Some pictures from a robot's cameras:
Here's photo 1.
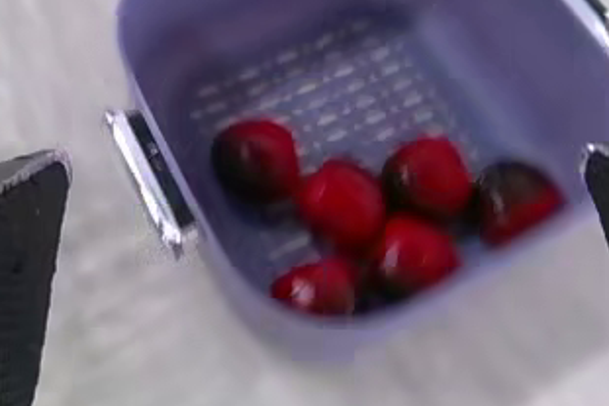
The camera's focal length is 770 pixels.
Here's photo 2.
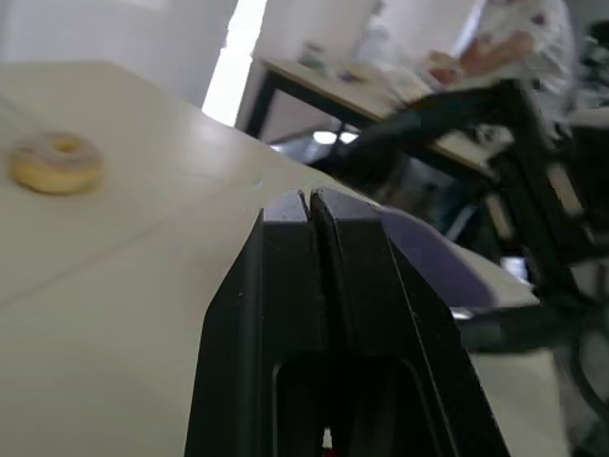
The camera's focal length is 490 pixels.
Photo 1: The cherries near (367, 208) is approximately 3.0 cm in width.
